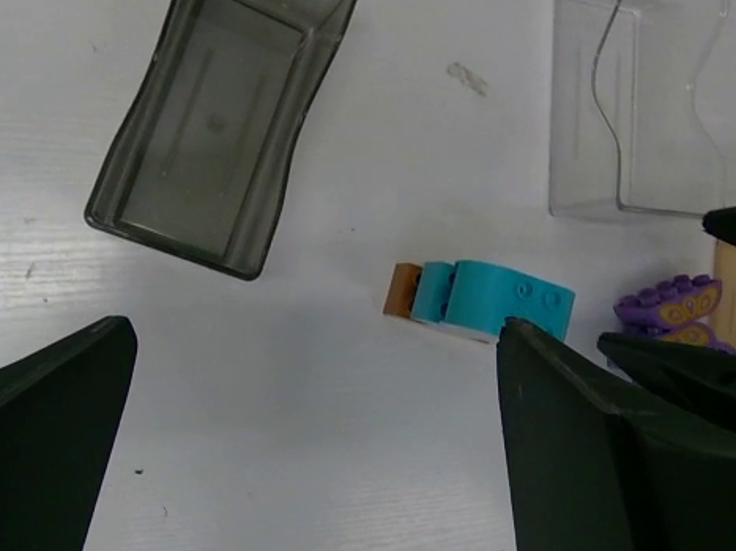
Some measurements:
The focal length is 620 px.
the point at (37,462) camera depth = 9.9 centimetres
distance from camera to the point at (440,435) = 38.0 centimetres
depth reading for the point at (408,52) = 37.5 centimetres
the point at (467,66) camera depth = 38.9 centimetres
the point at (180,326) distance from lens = 32.5 centimetres
